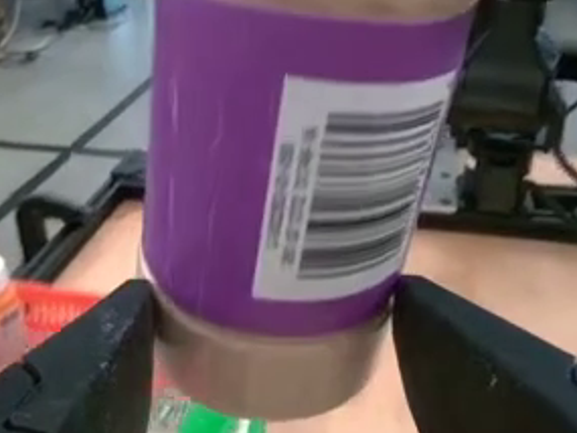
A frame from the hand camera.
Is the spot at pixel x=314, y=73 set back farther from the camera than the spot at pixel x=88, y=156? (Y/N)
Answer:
N
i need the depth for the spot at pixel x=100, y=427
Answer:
About 7.0 centimetres
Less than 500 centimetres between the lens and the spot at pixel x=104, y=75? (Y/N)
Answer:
Y
